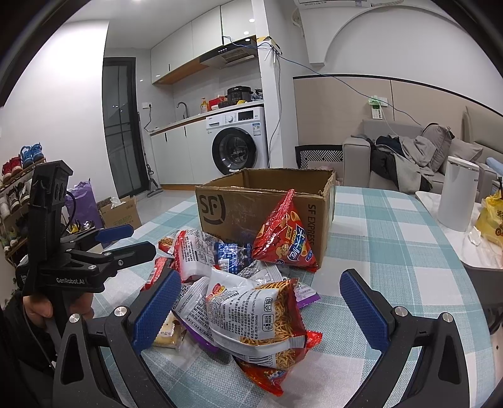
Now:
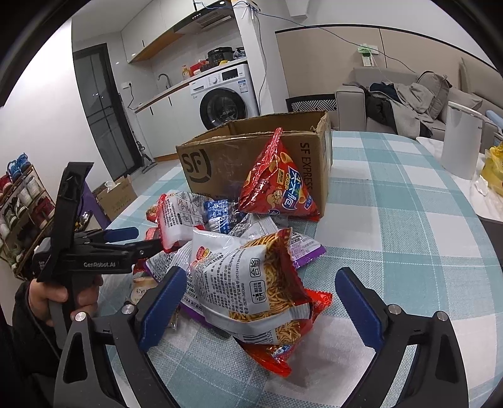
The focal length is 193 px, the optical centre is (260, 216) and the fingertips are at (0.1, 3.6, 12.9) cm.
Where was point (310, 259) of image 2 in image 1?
[306, 304]
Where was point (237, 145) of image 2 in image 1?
[253, 198]
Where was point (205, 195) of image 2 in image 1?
[216, 236]
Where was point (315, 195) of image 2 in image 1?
[315, 249]
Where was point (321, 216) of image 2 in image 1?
[319, 267]
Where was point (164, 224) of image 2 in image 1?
[182, 258]
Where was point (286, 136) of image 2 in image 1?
[297, 196]
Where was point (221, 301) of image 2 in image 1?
[235, 328]
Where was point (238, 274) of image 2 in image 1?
[254, 308]
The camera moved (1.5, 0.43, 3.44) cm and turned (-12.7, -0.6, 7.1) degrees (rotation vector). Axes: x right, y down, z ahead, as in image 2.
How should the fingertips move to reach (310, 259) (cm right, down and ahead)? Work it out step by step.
Match in image 1: (306, 304)
Lens distortion: small
Corrected for the turn = (306, 304) rotated by (12.7, 0.6, -7.1) degrees = (312, 251)
Parallax in y = 251 − 259 = -8 px, too small to triangulate
Depth by eye ≈ 19.1 cm
Right of the camera ≈ 5.2 cm
Down from the camera ≈ 4.4 cm
From the fingertips = (right, down, depth) − fingertips = (5.2, 4.4, 19.1) − (0.1, 3.6, 12.9) = (5.1, 0.8, 6.2) cm
Between the fingers? no
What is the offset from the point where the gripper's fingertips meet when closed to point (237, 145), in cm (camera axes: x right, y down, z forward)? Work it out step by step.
Match in image 1: (253, 198)
Lens distortion: too large to triangulate
Depth by eye ≈ 22.9 cm
Right of the camera ≈ -2.8 cm
Down from the camera ≈ -8.9 cm
From the fingertips = (right, down, depth) − fingertips = (-2.8, -8.9, 22.9) − (0.1, 3.6, 12.9) = (-2.9, -12.5, 10.0) cm
Between the fingers? no
